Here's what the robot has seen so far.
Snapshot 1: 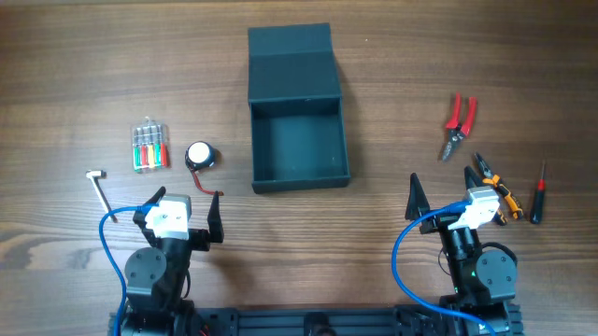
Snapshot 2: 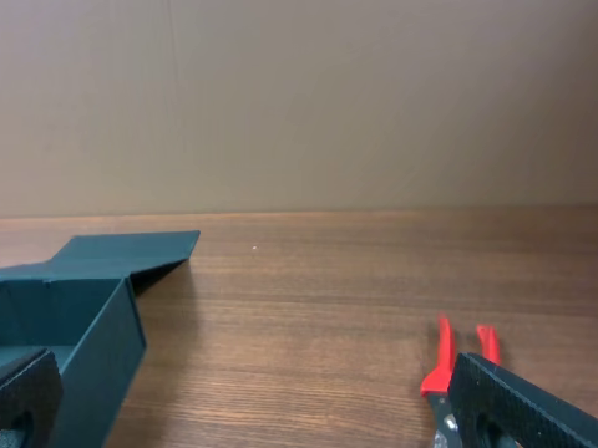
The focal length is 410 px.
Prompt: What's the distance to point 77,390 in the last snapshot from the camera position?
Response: Looks like 24.8 cm.

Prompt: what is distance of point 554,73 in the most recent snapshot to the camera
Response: Maybe 53.5 cm.

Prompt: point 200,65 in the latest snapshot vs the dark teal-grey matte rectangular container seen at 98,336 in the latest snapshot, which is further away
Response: That would be point 200,65 in the latest snapshot.

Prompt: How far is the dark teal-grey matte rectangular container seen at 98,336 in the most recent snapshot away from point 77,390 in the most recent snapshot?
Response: 4.1 cm

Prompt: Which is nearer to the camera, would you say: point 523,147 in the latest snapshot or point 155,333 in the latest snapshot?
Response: Point 155,333 in the latest snapshot is closer.

